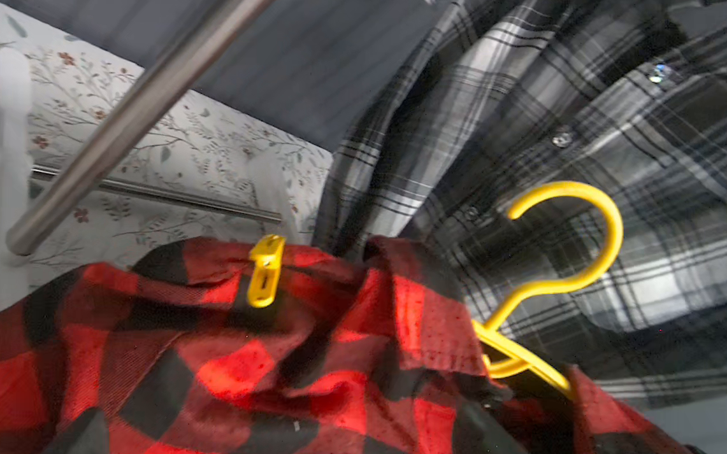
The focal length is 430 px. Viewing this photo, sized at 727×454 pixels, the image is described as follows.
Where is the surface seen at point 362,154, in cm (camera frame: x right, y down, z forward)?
(-0.5, -7.5, 46.9)

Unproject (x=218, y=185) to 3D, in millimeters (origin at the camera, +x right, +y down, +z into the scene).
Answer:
(-206, -54, 575)

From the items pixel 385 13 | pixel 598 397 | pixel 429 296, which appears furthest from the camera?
pixel 385 13

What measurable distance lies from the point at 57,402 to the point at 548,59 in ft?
1.489

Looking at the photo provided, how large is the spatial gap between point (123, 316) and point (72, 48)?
41.4 centimetres

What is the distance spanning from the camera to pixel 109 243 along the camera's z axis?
0.393 metres

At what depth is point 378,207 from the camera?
0.450m

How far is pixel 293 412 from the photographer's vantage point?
8.28 inches

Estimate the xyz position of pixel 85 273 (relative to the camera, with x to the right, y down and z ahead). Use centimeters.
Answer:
(-13.9, 2.3, 19.4)

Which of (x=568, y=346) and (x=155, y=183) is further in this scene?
(x=155, y=183)

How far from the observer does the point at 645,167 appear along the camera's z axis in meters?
0.390

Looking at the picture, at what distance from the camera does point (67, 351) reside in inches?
6.93

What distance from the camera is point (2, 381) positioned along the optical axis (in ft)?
0.568

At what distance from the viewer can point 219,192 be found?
0.573 metres

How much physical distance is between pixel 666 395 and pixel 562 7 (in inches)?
12.19

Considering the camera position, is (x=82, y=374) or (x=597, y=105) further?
(x=597, y=105)

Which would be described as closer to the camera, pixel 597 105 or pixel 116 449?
pixel 116 449

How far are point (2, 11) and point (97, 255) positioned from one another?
275mm

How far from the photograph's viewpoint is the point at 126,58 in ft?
1.711

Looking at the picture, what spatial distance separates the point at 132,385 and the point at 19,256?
183mm

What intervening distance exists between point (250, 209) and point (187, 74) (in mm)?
422

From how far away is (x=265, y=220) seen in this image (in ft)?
2.053

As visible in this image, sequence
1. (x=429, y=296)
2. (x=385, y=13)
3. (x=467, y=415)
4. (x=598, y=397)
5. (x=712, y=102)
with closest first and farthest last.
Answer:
(x=467, y=415), (x=429, y=296), (x=598, y=397), (x=712, y=102), (x=385, y=13)
